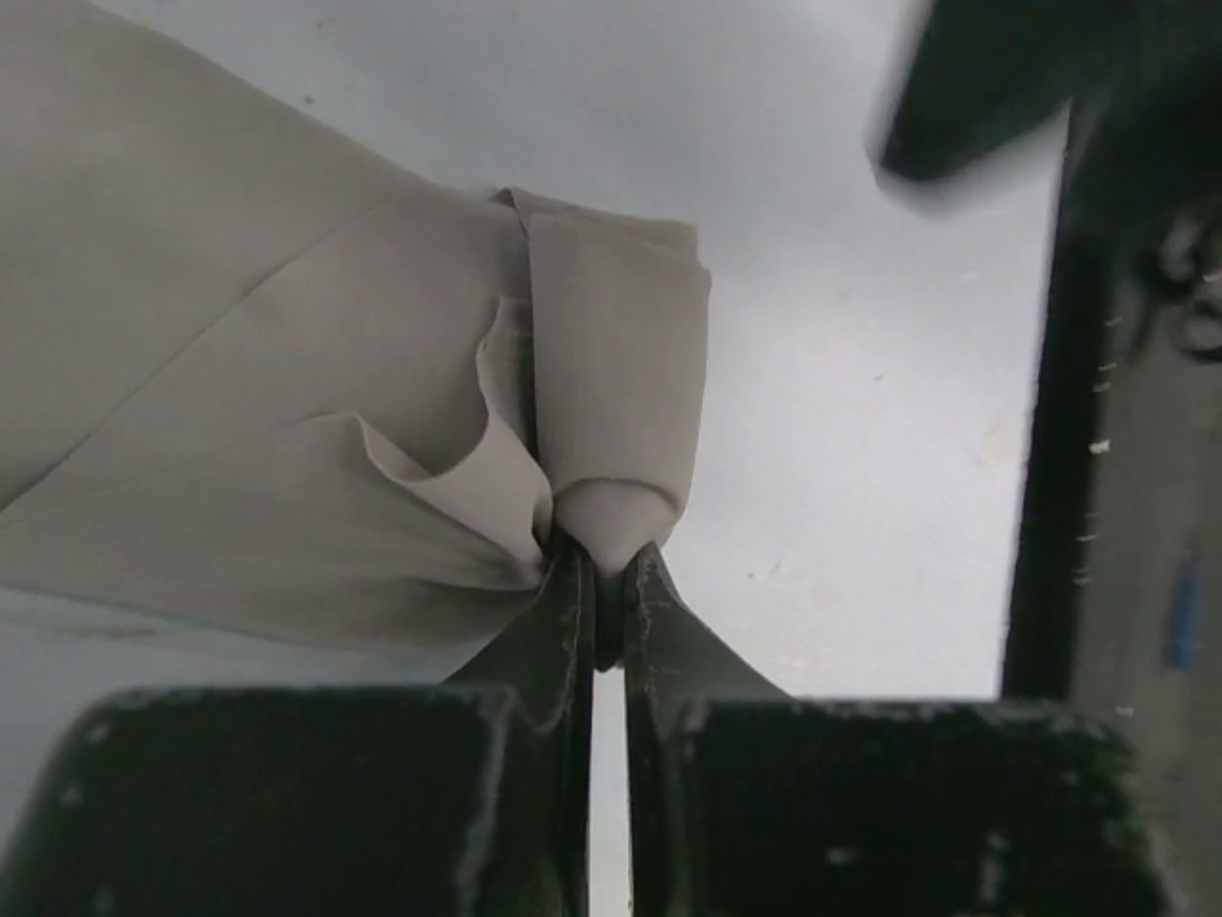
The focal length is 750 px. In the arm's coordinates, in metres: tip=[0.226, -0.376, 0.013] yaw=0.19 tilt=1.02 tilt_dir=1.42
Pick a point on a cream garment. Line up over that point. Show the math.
Cream garment: at (316, 386)
Going straight down, the gripper lands at: (590, 551)
Gap right in the picture ≈ -0.054 m
Gap up in the picture ≈ 0.030 m
Picture right, in the arm's axes = (cos(yaw), sin(yaw)) = (cos(0.19), sin(0.19)) = (0.982, 0.189)
Picture up, in the arm's axes = (-sin(yaw), cos(yaw)) = (-0.189, 0.982)
Move = gap right × picture right + gap up × picture up = -0.054 × (0.982, 0.189) + 0.030 × (-0.189, 0.982) = (-0.059, 0.019) m
Target = tip + move = (0.226, -0.376) + (-0.059, 0.019) = (0.167, -0.357) m
Length of the move = √((-0.059)² + 0.019²) = 0.062 m
Lined up before moving (within 0.02 m)? 0.062 ≥ 0.02, so no
